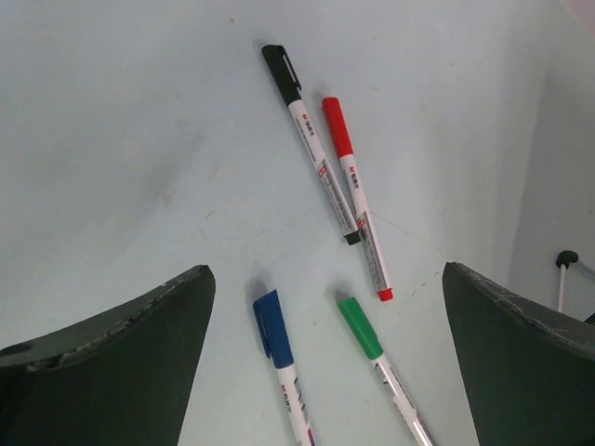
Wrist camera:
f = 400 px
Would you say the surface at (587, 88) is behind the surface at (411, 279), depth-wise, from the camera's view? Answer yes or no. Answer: Yes.
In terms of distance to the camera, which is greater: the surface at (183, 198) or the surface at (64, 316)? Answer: The surface at (183, 198).
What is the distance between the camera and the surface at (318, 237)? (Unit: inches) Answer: About 10.1 inches.
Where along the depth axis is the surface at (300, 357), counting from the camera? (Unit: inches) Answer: About 9.2 inches.
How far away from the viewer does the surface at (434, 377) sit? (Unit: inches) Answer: About 10.5 inches.
